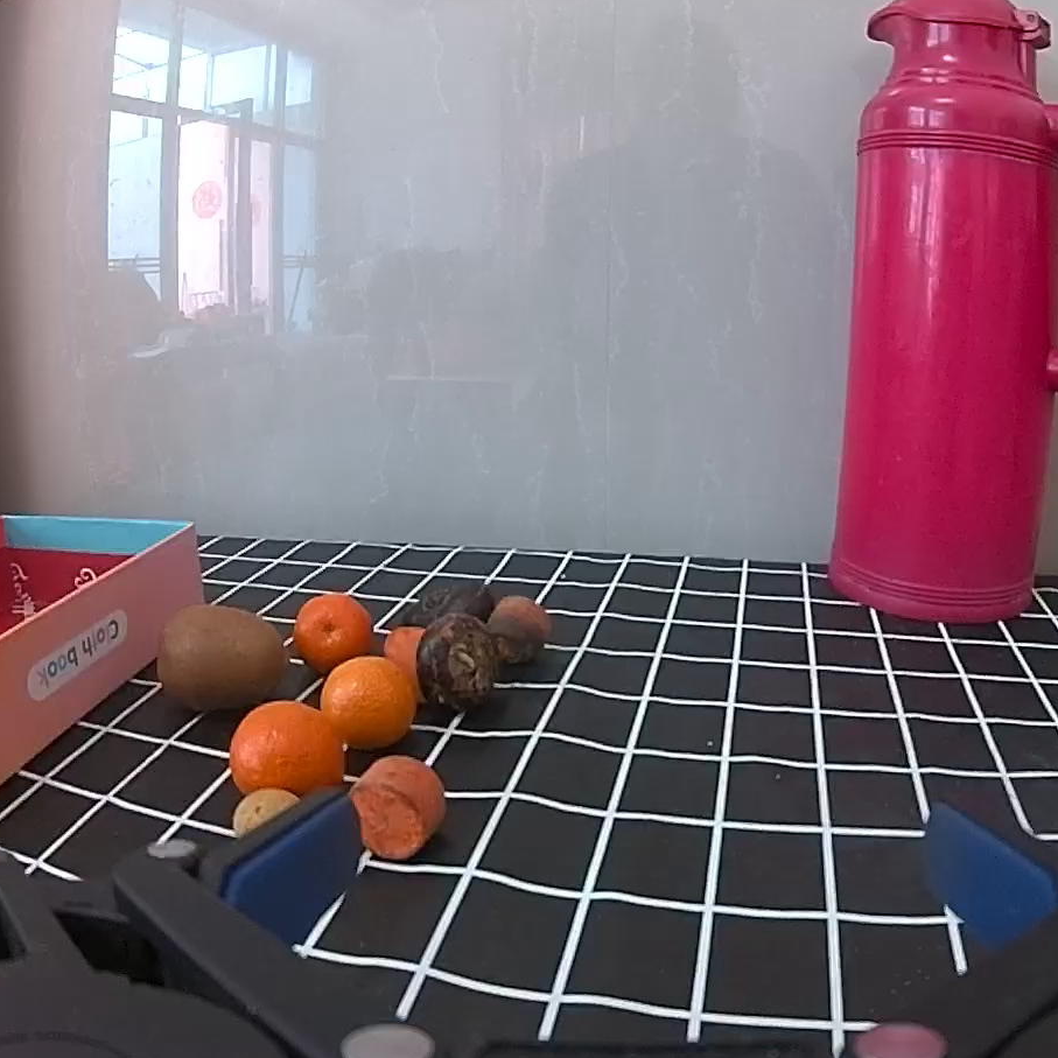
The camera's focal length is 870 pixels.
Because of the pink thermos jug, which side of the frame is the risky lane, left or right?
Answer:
right
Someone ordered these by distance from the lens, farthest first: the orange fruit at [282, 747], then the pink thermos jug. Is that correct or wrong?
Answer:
wrong
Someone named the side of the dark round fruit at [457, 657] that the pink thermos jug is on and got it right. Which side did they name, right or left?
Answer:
right
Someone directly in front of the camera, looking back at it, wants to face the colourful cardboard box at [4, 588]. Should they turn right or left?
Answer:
right
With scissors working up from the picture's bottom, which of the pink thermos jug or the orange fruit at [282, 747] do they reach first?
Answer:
the orange fruit
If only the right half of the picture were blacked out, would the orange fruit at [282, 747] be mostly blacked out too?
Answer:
no
